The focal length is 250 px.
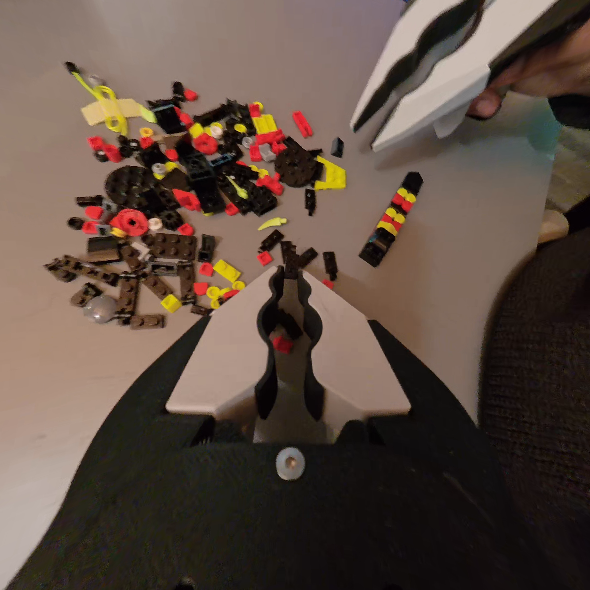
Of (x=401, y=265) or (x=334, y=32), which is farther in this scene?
(x=334, y=32)

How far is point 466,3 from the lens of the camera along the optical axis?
142 millimetres

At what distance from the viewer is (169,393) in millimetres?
68

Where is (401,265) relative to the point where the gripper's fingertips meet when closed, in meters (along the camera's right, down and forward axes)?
(0.083, -0.008, 0.041)

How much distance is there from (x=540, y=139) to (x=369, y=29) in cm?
22.3

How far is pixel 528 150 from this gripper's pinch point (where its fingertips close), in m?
0.311

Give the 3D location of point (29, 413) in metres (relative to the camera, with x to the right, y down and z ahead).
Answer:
(-0.132, 0.059, 0.123)

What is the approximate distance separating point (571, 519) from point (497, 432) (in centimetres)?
4.4

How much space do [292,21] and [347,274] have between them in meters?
0.262

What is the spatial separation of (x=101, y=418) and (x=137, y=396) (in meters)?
0.092

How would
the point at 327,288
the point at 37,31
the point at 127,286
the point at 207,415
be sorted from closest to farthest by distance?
1. the point at 207,415
2. the point at 327,288
3. the point at 127,286
4. the point at 37,31

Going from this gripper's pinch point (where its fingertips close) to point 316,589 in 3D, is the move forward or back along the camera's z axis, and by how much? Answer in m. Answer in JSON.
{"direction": "back", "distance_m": 0.116}

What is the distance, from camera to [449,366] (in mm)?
179

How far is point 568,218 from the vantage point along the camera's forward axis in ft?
0.940

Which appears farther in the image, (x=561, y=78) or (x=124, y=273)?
(x=561, y=78)

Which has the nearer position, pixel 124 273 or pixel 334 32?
pixel 124 273

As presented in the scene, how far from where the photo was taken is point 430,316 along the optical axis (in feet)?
0.614

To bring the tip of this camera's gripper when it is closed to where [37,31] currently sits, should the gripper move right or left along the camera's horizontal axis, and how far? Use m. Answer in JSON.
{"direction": "left", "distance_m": 0.186}

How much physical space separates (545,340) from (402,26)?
218 millimetres

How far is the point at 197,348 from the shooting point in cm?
8.2

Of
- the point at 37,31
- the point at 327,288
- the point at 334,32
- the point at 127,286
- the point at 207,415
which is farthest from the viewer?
the point at 334,32

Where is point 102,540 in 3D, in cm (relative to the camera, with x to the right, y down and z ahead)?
(-3.1, 4.0, 4.1)

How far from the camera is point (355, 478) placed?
48 millimetres

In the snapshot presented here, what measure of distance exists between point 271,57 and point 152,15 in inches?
3.93

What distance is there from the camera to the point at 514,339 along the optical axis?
0.565ft

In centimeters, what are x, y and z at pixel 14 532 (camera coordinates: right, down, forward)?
(-12.5, 10.6, 11.1)

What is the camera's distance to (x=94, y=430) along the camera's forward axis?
0.126 metres
